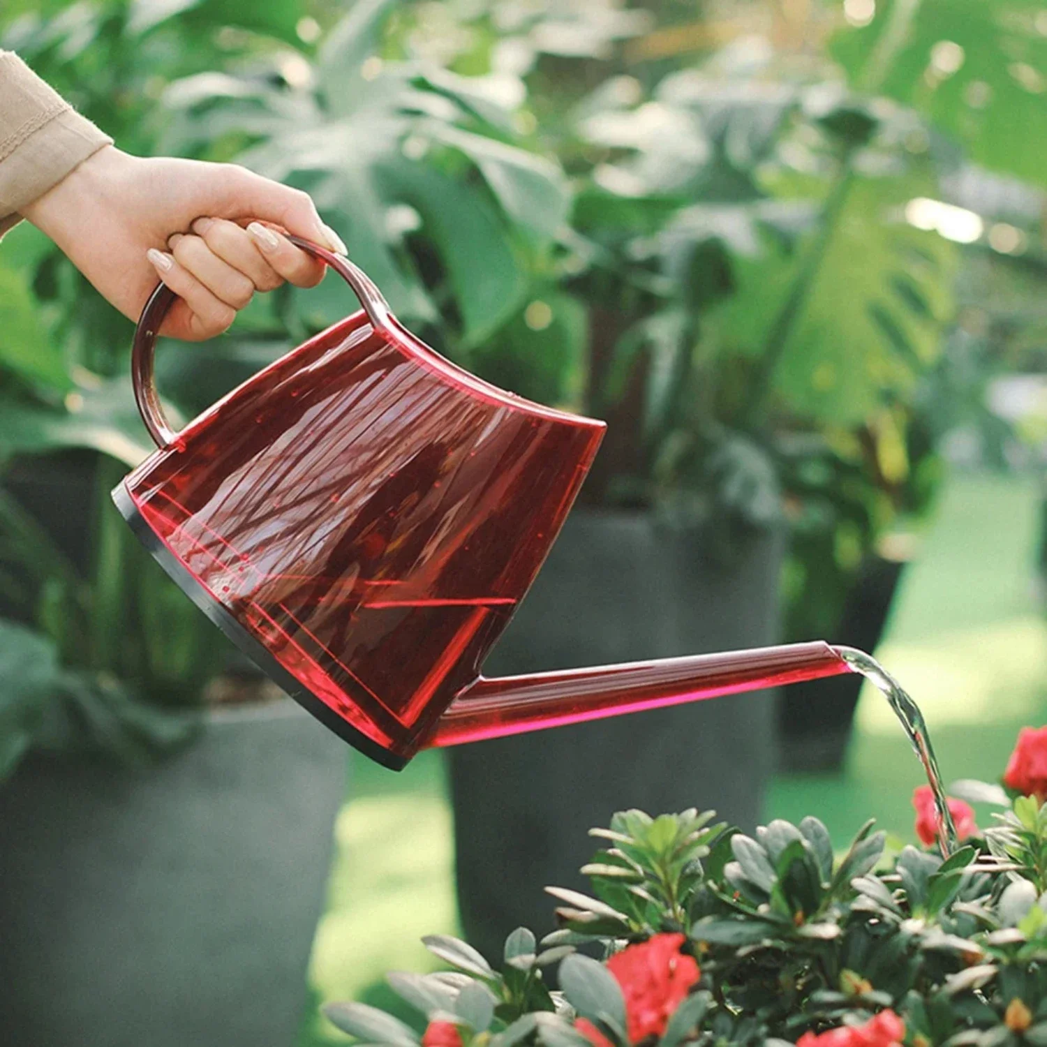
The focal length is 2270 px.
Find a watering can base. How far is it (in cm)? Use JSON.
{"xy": [246, 638], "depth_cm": 93.1}
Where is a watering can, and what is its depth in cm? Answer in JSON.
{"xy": [391, 535], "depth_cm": 93.5}
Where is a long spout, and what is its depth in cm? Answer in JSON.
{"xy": [622, 690], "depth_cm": 95.9}
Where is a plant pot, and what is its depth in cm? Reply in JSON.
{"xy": [615, 755], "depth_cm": 211.8}
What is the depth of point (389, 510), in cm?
93.6
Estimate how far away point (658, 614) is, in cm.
213.5
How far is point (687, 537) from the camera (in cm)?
217.8
